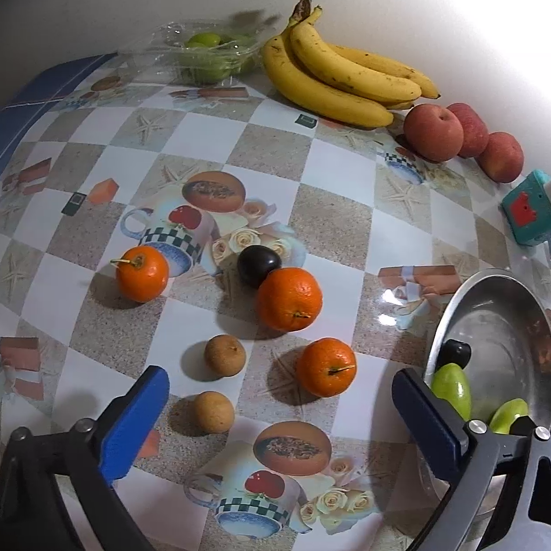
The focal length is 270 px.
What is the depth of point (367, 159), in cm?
23.7
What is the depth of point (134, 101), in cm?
22.9
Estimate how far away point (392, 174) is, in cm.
23.7
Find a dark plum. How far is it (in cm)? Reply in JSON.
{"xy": [258, 265], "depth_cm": 16.9}
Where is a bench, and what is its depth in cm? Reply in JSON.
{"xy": [331, 164], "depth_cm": 22.6}
